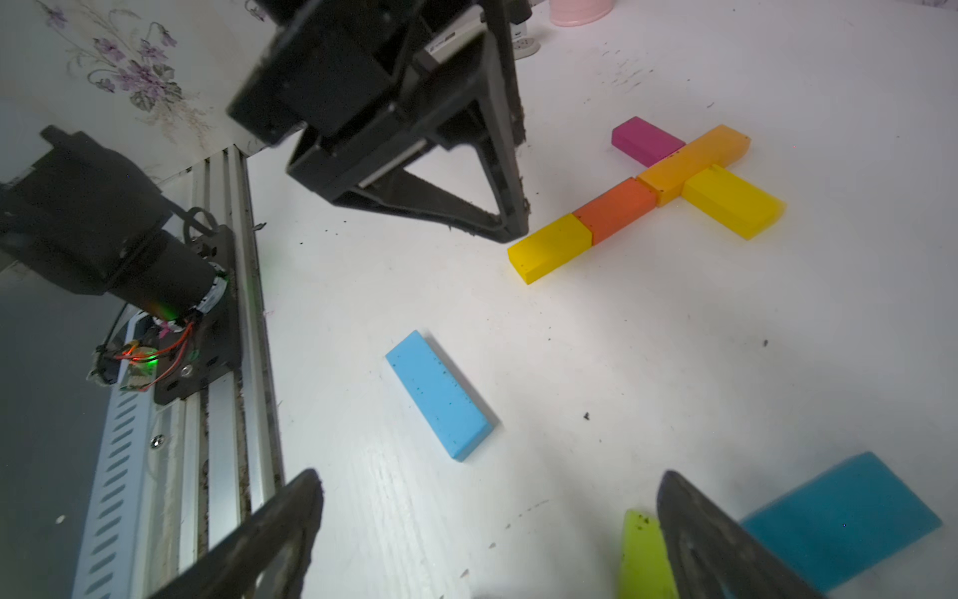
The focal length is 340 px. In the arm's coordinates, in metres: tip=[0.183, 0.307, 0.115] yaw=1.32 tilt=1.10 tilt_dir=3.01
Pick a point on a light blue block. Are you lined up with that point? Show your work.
Light blue block: pixel (437, 395)
Spot straight below the gripper: (526, 523)
Error right in the image ≈ -0.051 m
Error up in the image ≈ 0.064 m
Image right, in the arm's axes = (cos(yaw), sin(yaw)) = (cos(1.32), sin(1.32)) = (0.248, 0.969)
Image up, in the arm's axes = (-sin(yaw), cos(yaw)) = (-0.969, 0.248)
Move = error right × image right + error up × image up = -0.051 × (0.248, 0.969) + 0.064 × (-0.969, 0.248) = (-0.075, -0.034) m
Goal = tip + move = (0.183, 0.307) + (-0.075, -0.034) = (0.108, 0.273) m
Length of the move = √((-0.075)² + (-0.034)²) = 0.082 m
Lined up (within 0.02 m)? 0.082 ≥ 0.02, so no
